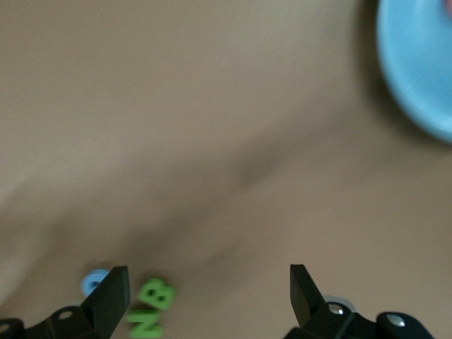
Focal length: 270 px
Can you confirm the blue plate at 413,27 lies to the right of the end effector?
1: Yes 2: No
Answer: 1
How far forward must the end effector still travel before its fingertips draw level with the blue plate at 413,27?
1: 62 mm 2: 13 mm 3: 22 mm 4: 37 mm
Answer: 1
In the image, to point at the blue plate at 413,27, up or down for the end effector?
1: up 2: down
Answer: 1
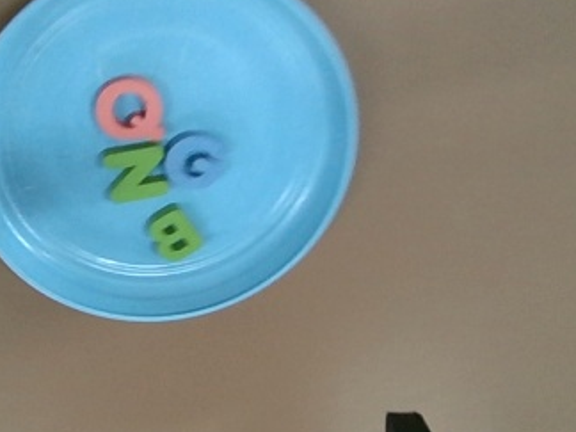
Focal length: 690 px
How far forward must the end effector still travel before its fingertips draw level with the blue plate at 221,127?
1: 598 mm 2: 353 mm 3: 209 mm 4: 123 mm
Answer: 3
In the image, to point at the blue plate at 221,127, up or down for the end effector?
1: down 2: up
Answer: 2
